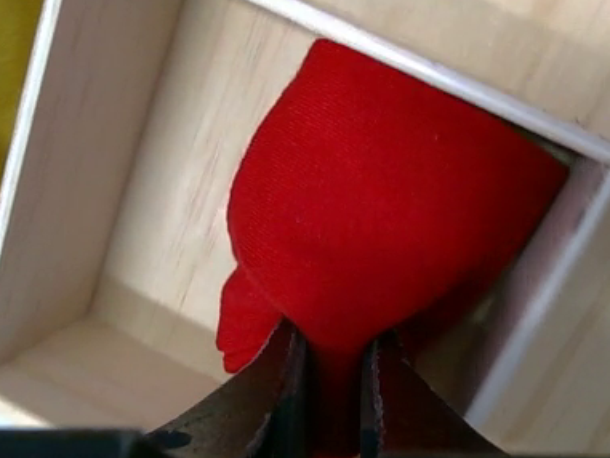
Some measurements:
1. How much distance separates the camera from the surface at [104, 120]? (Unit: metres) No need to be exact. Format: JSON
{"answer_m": 0.16}
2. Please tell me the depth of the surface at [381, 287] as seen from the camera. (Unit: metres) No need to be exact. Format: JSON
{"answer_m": 0.13}
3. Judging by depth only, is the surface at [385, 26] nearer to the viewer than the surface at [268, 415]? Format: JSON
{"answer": false}
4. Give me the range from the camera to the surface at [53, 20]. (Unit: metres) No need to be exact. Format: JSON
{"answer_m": 0.13}
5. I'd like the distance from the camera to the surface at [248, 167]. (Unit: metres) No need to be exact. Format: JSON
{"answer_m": 0.14}
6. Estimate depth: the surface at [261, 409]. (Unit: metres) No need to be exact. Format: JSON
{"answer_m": 0.09}
